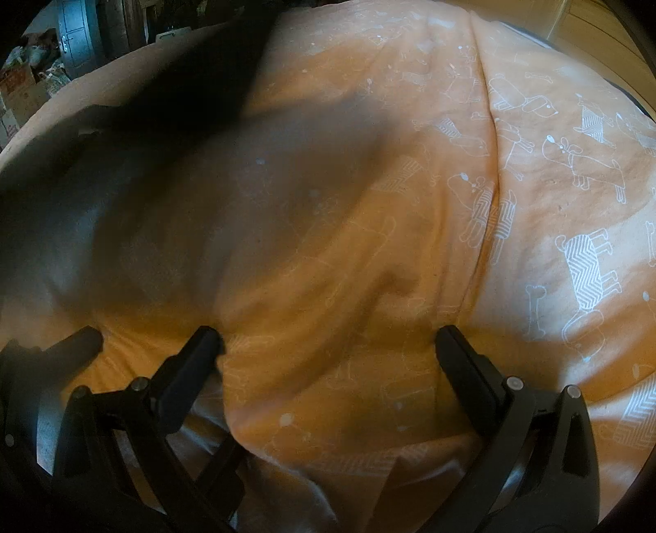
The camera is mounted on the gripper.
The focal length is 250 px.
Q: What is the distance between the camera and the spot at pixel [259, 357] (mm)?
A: Approximately 91 mm
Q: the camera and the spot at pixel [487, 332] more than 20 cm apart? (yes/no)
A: No
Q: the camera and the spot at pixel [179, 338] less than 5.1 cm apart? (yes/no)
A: No
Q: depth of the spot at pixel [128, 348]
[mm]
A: Approximately 90 mm
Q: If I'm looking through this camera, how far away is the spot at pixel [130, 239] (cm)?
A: Approximately 11.8 cm
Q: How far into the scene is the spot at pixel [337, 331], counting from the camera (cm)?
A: Approximately 9.5 cm
